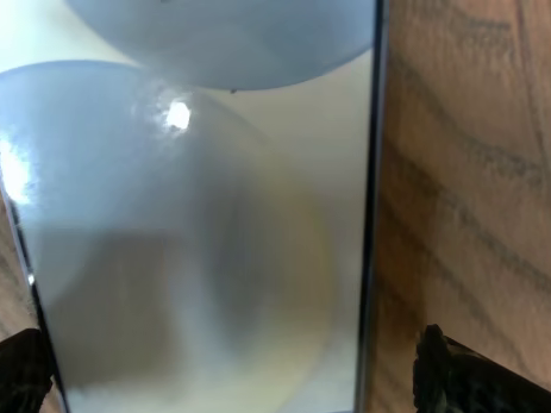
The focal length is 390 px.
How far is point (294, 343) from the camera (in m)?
0.10
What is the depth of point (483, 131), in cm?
8.6
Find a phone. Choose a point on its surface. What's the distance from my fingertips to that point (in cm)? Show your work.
Where the fingertips would meet: pixel (234, 351), depth ≈ 9.5 cm
Phone: pixel (182, 112), depth ≈ 7.8 cm
Ahead = object depth − fingertip depth = 7.8 − 9.5 = -1.7 cm
Right of the fingertips ≈ -1.0 cm
Down from the fingertips ≈ -5.4 cm
Straight-line distance = √(ahead² + right² + down²) = √((-1.7)² + (-1.0)² + (-5.4)²) = 5.7 cm
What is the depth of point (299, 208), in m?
0.09
